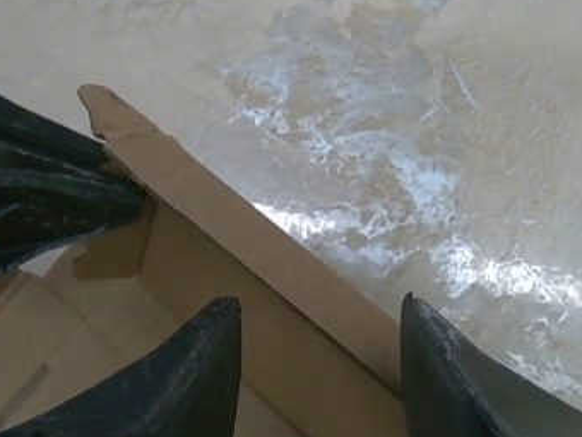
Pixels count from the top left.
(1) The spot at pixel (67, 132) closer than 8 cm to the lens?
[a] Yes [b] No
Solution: b
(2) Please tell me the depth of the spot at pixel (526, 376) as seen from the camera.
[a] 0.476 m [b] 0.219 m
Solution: b
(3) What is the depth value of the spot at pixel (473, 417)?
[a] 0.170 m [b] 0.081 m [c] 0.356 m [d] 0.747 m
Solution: b
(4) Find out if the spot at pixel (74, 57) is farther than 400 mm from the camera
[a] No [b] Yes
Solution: a
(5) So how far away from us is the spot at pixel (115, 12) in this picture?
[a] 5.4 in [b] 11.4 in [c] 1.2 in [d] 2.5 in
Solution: b
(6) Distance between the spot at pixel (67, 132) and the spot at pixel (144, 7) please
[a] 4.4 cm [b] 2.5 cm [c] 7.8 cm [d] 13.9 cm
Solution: d
